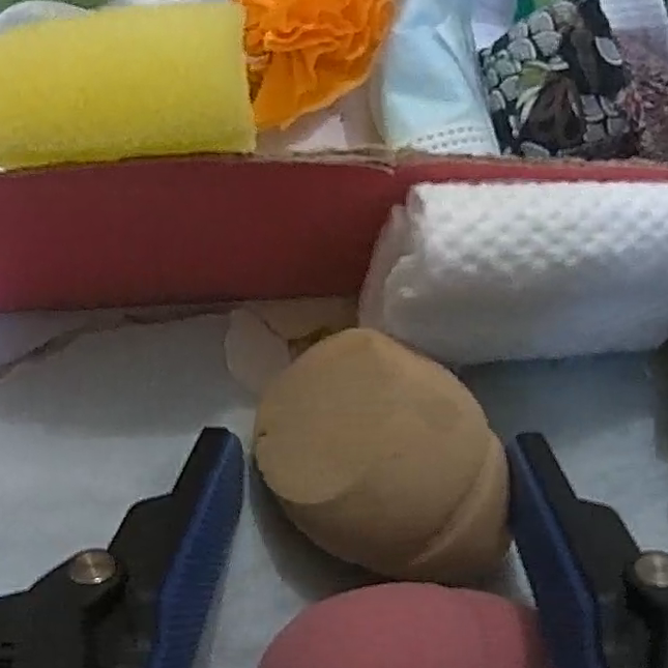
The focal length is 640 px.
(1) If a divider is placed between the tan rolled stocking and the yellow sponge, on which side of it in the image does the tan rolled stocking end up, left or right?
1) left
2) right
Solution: 2
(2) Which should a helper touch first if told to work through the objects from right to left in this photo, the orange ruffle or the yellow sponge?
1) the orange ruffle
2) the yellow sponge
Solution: 1
